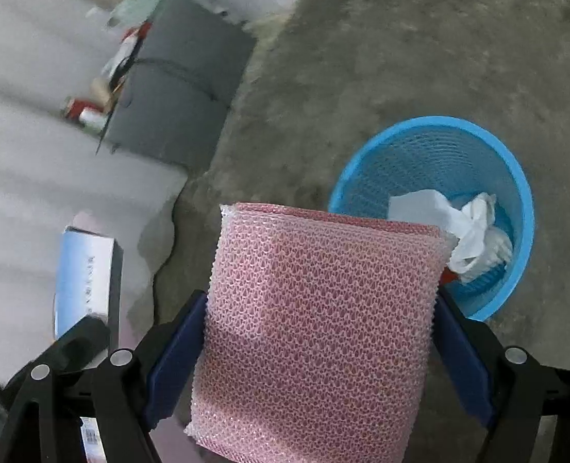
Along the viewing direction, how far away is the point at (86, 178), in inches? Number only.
37.8

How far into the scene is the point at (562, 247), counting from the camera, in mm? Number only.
332

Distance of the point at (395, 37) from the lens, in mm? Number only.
608

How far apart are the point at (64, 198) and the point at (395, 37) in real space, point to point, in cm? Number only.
114.1

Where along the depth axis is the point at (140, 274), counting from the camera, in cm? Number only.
121.3

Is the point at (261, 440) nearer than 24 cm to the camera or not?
yes

